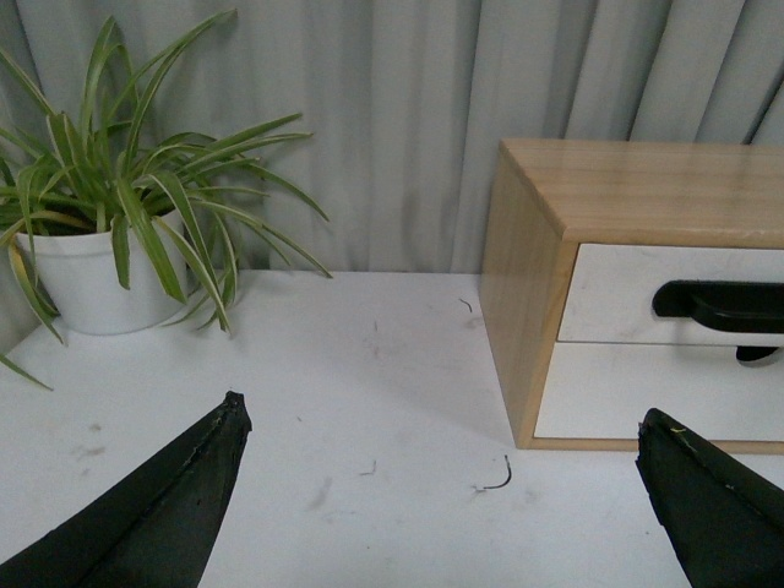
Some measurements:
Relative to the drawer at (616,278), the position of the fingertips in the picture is lower.
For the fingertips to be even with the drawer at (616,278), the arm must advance 22.0 centimetres.
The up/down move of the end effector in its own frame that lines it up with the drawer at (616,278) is 8.5 centimetres down.
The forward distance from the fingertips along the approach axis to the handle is 20.3 centimetres.
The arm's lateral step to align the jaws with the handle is 22.1 centimetres to the right.
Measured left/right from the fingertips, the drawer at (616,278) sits 14.6 centimetres to the right.
